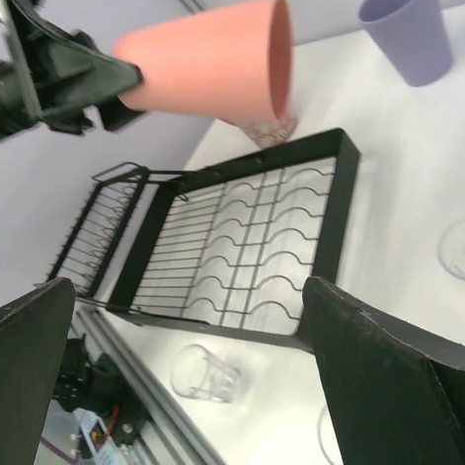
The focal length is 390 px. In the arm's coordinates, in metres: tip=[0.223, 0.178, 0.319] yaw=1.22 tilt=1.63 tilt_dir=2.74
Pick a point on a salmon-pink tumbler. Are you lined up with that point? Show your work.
Salmon-pink tumbler: pixel (218, 62)
Spot straight below the gripper: (439, 452)
Error right in the image ~ 0.024 m (as if seen from straight overhead; perspective puts the point's pixel left of the landing spot)
Error up in the image ~ 0.174 m
Image right, in the arm's axes = (cos(yaw), sin(yaw)) = (cos(1.22), sin(1.22)) = (0.344, 0.939)
Image up, in the arm's axes = (-sin(yaw), cos(yaw)) = (-0.939, 0.344)
Move = error right * image right + error up * image up = 0.024 * (0.344, 0.939) + 0.174 * (-0.939, 0.344) = (-0.155, 0.082) m
New position = tip + move = (0.223, 0.178) + (-0.155, 0.082) = (0.068, 0.260) m
Length of the move = sqrt((-0.155)**2 + 0.082**2) = 0.175 m
Lined up (within 0.02 m)? 0.175 >= 0.02, so no
